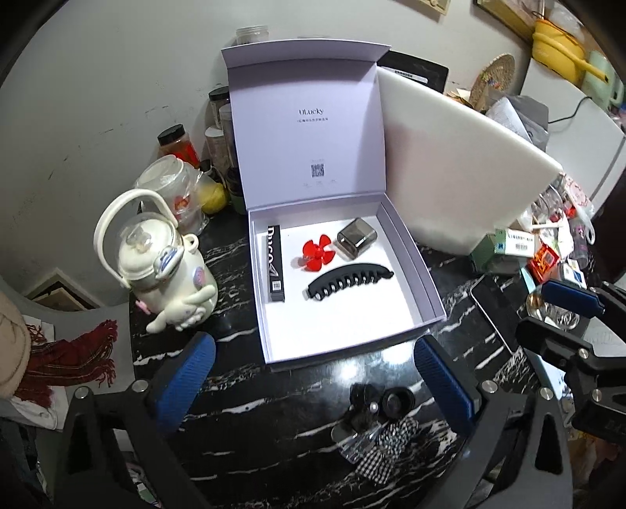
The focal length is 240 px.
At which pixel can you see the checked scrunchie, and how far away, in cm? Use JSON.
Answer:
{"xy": [391, 439], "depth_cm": 20.8}

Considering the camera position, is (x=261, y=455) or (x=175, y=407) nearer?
(x=175, y=407)

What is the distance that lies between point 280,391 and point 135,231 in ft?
0.81

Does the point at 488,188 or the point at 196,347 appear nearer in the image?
the point at 196,347

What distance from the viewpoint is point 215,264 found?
36.5 cm

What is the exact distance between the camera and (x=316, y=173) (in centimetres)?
33.8

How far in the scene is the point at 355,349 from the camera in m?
0.26

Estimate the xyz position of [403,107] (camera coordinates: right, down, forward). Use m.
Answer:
(0.128, -0.221, 0.266)

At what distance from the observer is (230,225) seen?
0.41 meters

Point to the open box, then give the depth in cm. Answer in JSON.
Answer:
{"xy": [427, 282], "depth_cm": 29.6}

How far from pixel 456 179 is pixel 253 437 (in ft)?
1.41

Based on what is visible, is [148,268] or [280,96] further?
[280,96]

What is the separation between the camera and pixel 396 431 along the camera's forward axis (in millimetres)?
213

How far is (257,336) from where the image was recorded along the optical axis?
30.5 centimetres

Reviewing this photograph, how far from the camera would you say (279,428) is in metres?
0.24

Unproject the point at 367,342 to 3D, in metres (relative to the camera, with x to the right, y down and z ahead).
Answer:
(0.061, 0.084, 0.246)

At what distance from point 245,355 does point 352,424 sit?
6.32 inches

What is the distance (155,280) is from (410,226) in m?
0.38

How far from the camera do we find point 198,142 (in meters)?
0.43
